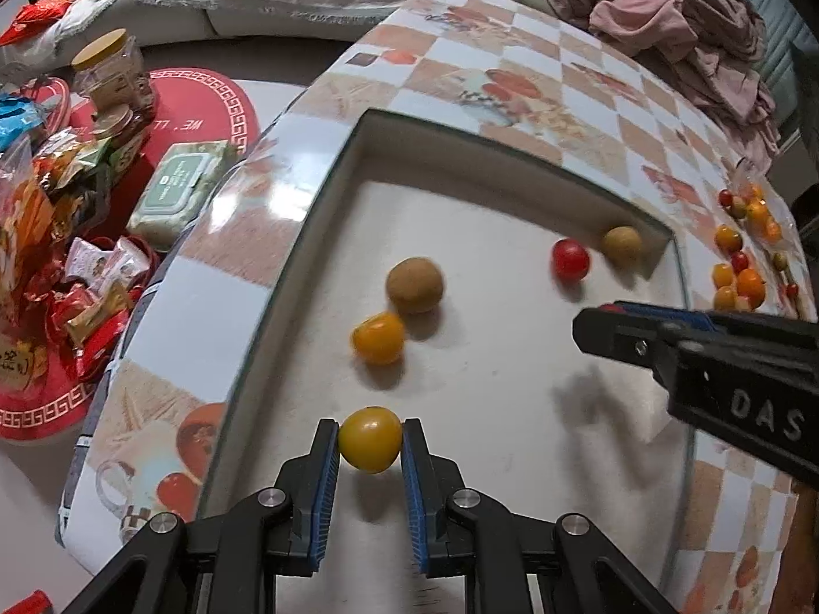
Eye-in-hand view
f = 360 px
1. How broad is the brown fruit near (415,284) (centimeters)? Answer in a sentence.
The breadth of the brown fruit near (415,284) is about 2.6 centimeters.
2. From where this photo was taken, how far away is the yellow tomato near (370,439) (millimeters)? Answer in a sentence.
Relative to the camera, the yellow tomato near (370,439) sits at a depth of 107 millimeters.
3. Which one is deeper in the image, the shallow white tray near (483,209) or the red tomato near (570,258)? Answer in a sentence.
Of the red tomato near (570,258) and the shallow white tray near (483,209), the one with the larger depth is the shallow white tray.
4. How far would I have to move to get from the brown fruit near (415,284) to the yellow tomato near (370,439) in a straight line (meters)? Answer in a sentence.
The distance from the brown fruit near (415,284) to the yellow tomato near (370,439) is 0.068 meters.
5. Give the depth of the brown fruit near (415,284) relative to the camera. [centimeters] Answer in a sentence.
Relative to the camera, the brown fruit near (415,284) sits at a depth of 14.5 centimeters.
